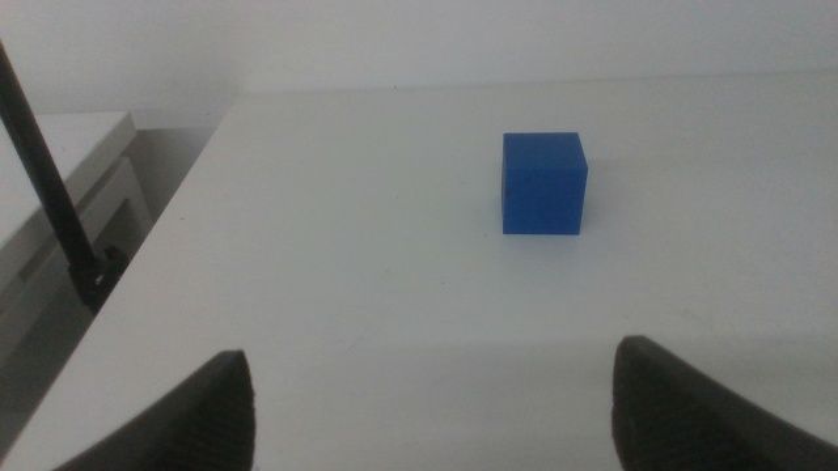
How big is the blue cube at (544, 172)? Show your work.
Physical size ≈ 6.7 cm
Edges: (544, 132), (544, 234)
Size in the image = 234 − 132 = 102 px
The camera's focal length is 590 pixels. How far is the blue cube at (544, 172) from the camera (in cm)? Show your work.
Depth = focal length × physical size ÷ size in the image = 590 × 6.7 ÷ 102 = 38.8 cm
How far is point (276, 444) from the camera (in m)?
0.259
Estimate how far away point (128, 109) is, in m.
0.614
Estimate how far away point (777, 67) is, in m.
0.592
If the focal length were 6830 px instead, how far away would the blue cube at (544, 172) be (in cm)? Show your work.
Depth = focal length × physical size ÷ size in the image = 6830 × 6.7 ÷ 102 = 448.6 cm
